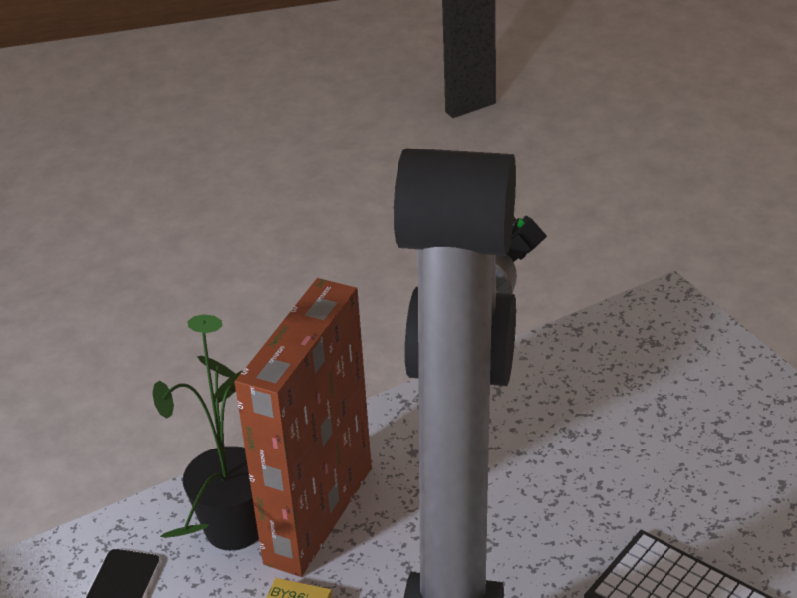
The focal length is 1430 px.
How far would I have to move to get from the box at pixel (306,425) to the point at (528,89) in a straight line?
Roughly 2.55 metres.
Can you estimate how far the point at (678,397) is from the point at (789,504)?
Roughly 0.24 metres.
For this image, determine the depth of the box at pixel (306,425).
Roughly 1.67 metres.
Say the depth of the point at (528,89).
Roughly 4.07 metres.
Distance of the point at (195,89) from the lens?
Roughly 4.15 metres.
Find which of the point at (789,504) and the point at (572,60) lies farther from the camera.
The point at (572,60).
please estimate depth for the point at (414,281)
Roughly 3.39 metres.
